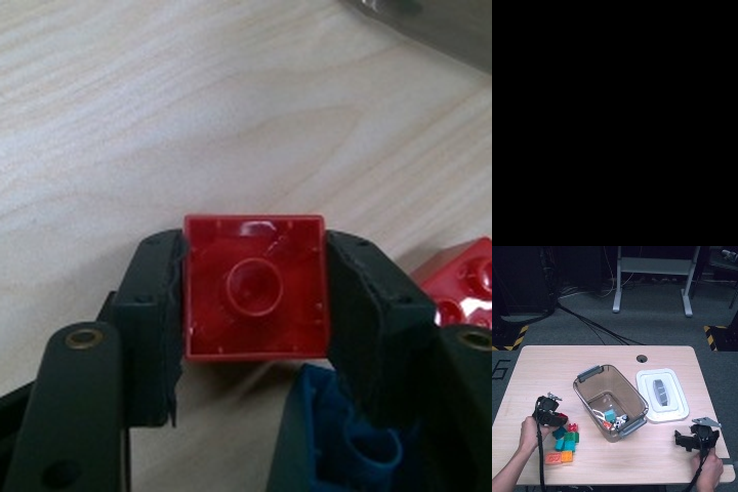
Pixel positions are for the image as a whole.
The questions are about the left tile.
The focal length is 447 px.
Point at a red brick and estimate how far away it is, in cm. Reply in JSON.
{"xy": [253, 302], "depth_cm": 9.2}
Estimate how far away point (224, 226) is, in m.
0.09
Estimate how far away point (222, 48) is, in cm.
13.3
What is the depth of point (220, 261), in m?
0.09
